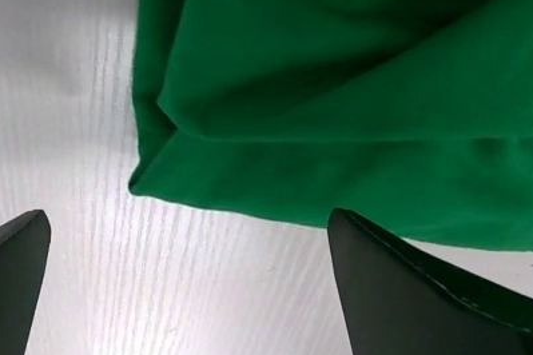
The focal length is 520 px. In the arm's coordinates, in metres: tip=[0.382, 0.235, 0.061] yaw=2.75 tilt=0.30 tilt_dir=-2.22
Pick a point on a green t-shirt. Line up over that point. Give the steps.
Green t-shirt: at (398, 59)
Going straight down, the gripper lands at: (180, 166)
Offset right in the picture ≈ 0.055 m
Offset up in the picture ≈ 0.045 m
Picture right, in the arm's axes = (cos(yaw), sin(yaw)) = (cos(2.75), sin(2.75)) = (-0.924, 0.382)
Picture up, in the arm's axes = (-sin(yaw), cos(yaw)) = (-0.382, -0.924)
Move = offset right * picture right + offset up * picture up = 0.055 * (-0.924, 0.382) + 0.045 * (-0.382, -0.924) = (-0.068, -0.021) m
New position = tip + move = (0.382, 0.235) + (-0.068, -0.021) = (0.314, 0.214) m
Length of the move = sqrt((-0.068)^2 + (-0.021)^2) = 0.071 m
Lined up before the move (within 0.02 m)? 0.071 >= 0.02, so no
